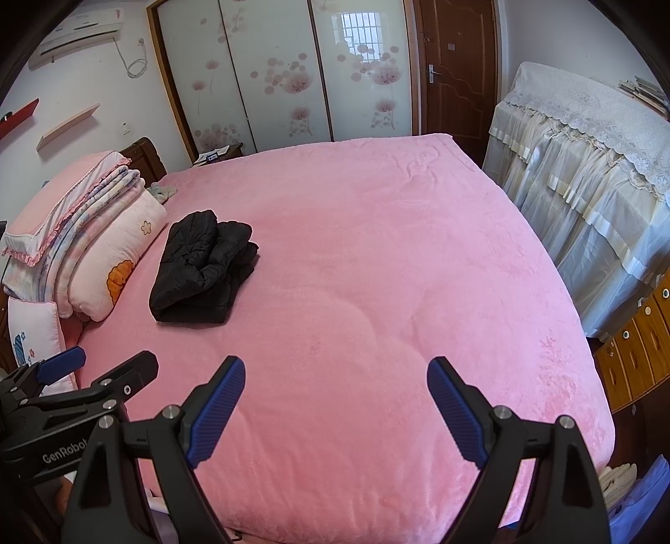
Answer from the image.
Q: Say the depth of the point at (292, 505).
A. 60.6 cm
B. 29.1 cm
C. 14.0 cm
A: B
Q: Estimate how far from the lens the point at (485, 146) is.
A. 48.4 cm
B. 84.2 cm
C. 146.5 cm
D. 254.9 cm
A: D
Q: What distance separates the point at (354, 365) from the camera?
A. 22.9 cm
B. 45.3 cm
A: B
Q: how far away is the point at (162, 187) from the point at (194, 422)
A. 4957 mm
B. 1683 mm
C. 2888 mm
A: B
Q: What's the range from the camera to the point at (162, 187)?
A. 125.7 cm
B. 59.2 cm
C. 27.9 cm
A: A
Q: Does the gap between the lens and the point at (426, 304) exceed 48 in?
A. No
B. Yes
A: A
